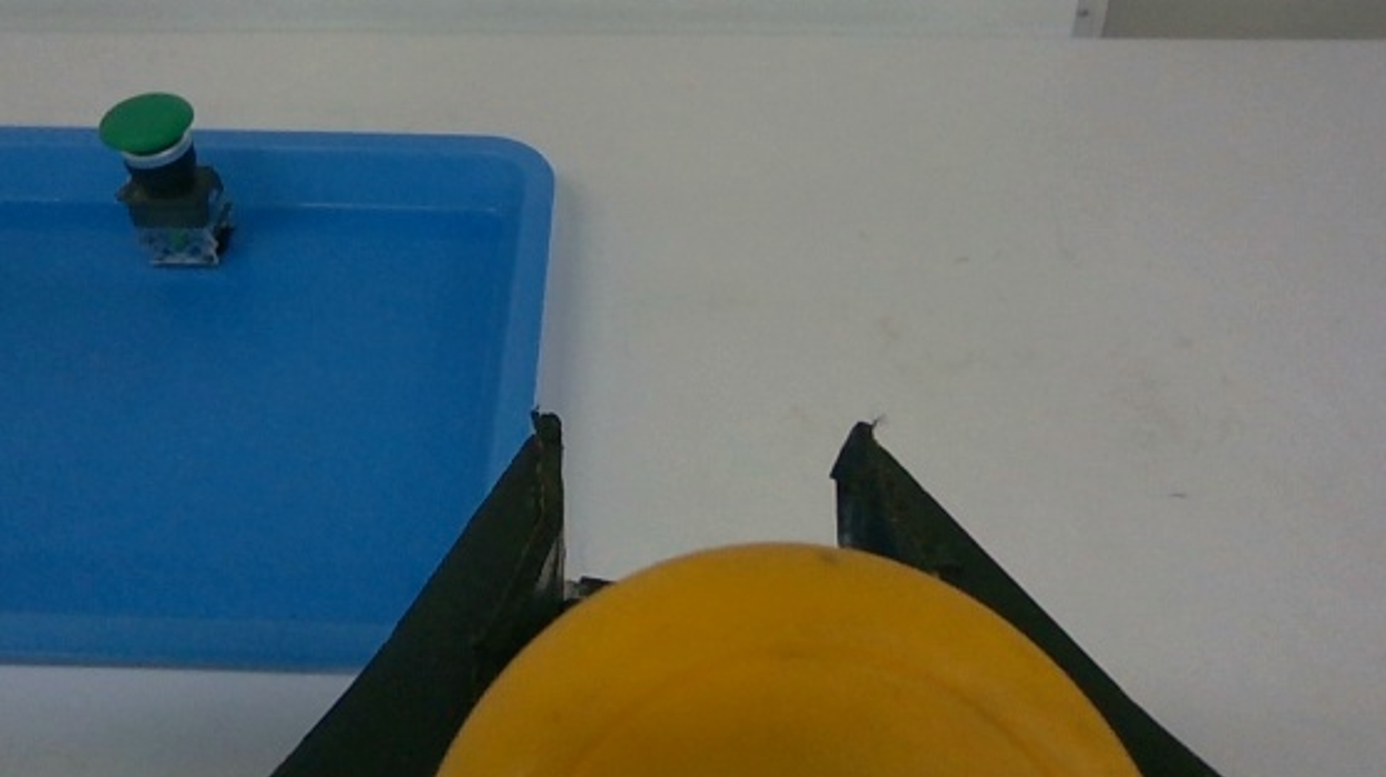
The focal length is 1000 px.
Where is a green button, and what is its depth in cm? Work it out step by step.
Pixel: (147, 122)
Edges: (100, 124), (190, 124)
Size in the image = 190 − 100 = 90 px
Actual size ≈ 3.7 cm
Depth = focal length × actual size ÷ size in the image = 1000 × 3.7 ÷ 90 = 41.1 cm
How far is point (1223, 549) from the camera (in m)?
0.361
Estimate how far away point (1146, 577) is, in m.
0.353
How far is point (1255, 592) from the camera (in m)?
0.349
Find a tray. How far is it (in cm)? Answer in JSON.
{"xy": [80, 455], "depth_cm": 38.0}
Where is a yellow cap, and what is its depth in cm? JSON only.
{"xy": [766, 678], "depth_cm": 6.3}
